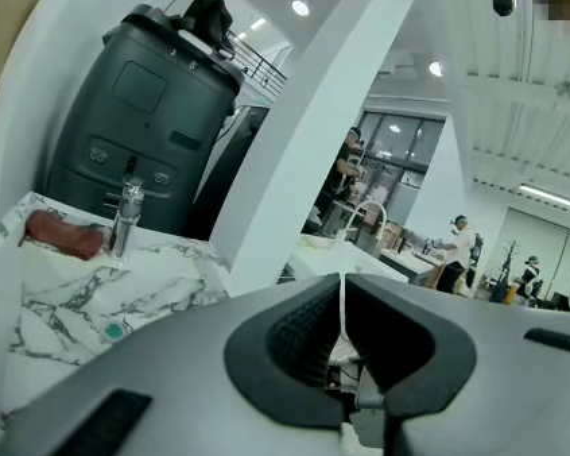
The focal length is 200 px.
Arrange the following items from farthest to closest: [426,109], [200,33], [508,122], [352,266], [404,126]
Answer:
1. [404,126]
2. [426,109]
3. [508,122]
4. [352,266]
5. [200,33]

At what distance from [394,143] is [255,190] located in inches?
238.85

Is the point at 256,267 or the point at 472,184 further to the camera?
the point at 472,184

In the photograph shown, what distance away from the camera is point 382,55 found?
55.3cm

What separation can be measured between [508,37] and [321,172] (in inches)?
82.77

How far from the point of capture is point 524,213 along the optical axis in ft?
9.090

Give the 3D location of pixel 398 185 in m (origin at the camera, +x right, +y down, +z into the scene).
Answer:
(3.111, -1.098, 4.961)

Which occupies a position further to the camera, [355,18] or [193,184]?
[193,184]

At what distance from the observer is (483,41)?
0.737 metres

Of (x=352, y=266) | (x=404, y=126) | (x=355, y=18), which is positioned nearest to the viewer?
(x=355, y=18)

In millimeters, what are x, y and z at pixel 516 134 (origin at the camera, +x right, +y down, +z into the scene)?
(3157, -1134, 1447)

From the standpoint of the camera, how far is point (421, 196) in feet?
14.646

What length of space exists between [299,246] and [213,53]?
2.776ft

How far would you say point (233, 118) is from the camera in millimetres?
1208

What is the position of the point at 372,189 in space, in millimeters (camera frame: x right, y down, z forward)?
(2590, -1095, 5604)

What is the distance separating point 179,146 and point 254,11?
656.0cm

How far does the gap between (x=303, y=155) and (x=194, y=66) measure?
20.03 inches

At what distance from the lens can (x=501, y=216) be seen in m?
3.124

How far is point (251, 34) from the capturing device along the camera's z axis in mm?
4438

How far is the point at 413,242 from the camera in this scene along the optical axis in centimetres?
452.4

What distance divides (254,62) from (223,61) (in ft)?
20.327

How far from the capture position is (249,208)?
0.653 m
